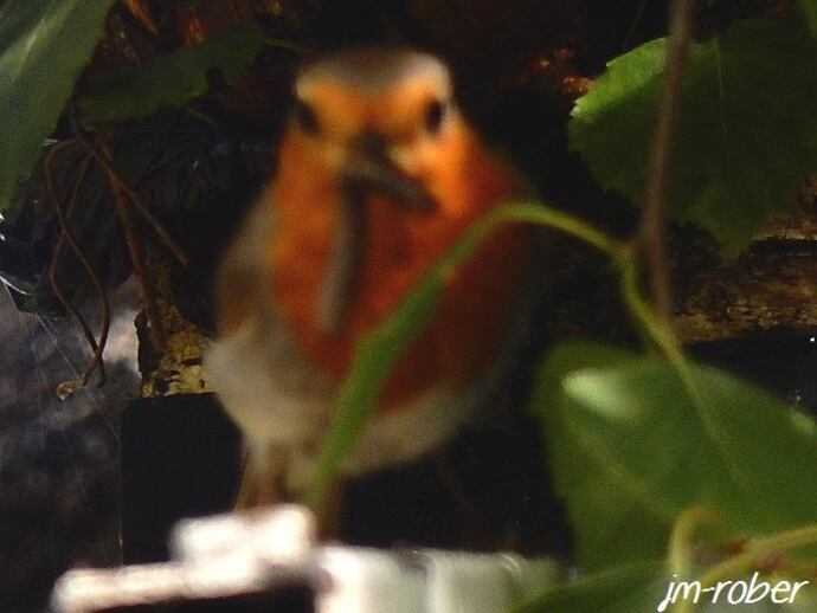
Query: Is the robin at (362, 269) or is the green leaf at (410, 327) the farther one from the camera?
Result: That's the robin.
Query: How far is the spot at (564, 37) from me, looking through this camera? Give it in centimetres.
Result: Estimated at 40.1 cm.
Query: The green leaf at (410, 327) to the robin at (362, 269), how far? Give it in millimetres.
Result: It comes to 60 mm.
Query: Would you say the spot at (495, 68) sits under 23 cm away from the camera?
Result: No
